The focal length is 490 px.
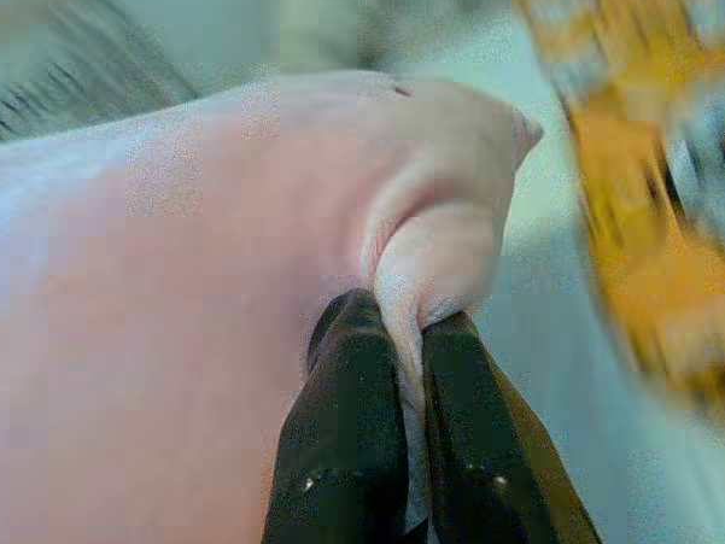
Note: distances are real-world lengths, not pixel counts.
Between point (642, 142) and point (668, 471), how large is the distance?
0.953 feet

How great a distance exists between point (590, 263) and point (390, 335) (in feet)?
1.02

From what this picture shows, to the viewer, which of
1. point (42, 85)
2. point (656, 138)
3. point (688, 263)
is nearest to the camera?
point (688, 263)

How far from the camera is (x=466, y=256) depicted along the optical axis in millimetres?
90

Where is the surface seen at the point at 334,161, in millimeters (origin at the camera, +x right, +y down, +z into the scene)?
(-7, -29, 128)

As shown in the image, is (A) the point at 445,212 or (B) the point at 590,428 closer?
(A) the point at 445,212

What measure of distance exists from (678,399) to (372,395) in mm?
239

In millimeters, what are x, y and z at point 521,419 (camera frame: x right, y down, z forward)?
(21, 20, 65)

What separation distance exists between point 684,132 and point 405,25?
654mm

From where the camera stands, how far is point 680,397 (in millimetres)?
242

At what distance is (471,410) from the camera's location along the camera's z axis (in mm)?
64

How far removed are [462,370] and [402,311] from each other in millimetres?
14

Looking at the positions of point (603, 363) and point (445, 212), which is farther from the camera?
point (603, 363)

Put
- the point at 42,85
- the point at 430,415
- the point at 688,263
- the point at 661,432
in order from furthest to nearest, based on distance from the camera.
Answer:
the point at 42,85 > the point at 688,263 > the point at 661,432 > the point at 430,415

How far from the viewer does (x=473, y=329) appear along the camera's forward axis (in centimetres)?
7.8

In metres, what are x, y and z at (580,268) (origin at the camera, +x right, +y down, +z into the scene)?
(0.154, -0.002, 0.348)

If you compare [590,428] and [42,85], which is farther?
[42,85]

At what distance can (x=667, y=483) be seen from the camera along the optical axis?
8.98 inches

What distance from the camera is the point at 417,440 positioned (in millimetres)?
71

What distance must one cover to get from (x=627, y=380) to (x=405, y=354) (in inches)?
9.41

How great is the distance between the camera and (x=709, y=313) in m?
0.27

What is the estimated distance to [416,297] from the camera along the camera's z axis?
0.08m

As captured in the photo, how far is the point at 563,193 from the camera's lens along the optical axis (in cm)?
42.5
